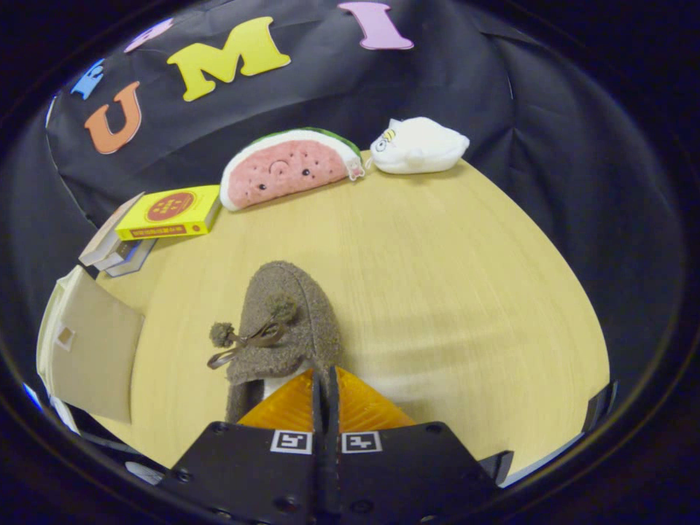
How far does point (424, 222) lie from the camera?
351 millimetres

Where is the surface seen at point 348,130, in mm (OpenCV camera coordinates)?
(1, -471, 623)

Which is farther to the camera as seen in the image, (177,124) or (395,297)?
(177,124)

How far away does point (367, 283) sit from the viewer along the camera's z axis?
0.944ft

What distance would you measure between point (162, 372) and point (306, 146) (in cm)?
50.8

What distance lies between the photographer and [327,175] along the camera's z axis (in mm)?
433

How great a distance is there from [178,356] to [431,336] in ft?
1.099

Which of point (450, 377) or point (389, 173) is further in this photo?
point (389, 173)

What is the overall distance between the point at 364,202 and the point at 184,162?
67.7 cm

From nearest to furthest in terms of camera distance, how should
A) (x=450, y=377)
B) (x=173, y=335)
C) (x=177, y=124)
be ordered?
(x=450, y=377) → (x=173, y=335) → (x=177, y=124)

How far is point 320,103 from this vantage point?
53.6 centimetres

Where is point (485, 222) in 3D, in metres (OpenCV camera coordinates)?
(0.223, -0.075, 0.333)

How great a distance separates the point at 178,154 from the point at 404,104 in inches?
30.37

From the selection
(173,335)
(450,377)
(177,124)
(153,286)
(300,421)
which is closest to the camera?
(300,421)

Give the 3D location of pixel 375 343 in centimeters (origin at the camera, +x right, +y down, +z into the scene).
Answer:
(2.8, 9.7, 23.1)

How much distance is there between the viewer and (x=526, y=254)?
0.903 ft

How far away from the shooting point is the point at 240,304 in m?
0.292

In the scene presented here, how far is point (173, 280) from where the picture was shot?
0.352 meters

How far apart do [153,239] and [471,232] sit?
0.731m

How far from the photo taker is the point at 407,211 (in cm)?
37.8

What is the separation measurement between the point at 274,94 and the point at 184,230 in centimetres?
51.3

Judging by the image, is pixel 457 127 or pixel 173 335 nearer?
pixel 173 335

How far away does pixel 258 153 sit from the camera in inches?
15.23
